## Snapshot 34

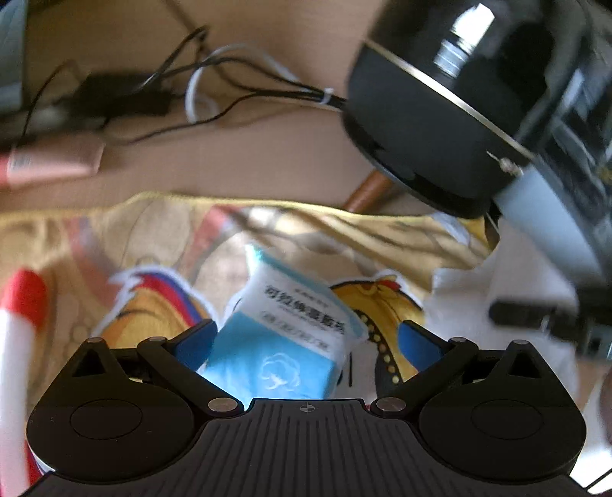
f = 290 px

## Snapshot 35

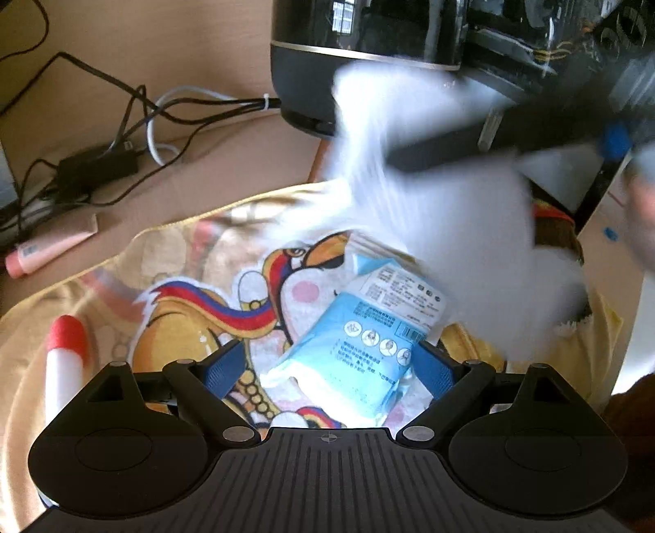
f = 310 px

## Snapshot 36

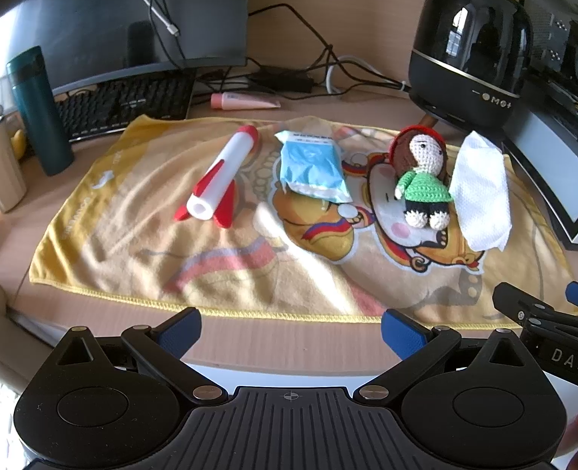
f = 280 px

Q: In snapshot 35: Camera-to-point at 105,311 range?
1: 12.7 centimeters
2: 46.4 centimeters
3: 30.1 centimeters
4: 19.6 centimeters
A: 4
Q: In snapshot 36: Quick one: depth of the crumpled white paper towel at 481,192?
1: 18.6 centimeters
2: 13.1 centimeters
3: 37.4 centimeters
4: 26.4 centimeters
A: 4
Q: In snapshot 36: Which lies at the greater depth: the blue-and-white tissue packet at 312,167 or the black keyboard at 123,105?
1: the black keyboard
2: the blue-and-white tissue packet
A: 1
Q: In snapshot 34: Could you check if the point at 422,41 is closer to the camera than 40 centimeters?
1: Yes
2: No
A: 1
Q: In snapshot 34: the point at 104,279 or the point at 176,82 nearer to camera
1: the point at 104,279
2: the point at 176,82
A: 1
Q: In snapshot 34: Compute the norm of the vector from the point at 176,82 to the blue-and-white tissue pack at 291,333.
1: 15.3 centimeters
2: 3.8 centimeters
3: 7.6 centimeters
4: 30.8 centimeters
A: 4
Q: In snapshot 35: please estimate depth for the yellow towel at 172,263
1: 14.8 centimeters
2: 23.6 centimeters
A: 2
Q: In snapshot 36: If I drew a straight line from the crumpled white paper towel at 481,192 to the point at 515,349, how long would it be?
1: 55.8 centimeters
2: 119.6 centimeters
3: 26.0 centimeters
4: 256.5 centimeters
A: 3
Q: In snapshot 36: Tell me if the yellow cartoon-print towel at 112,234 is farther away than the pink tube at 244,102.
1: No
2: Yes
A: 1
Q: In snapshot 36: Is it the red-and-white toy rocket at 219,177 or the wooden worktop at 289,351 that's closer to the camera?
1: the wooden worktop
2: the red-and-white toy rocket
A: 1
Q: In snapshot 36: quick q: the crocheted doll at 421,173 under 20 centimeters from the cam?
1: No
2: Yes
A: 1
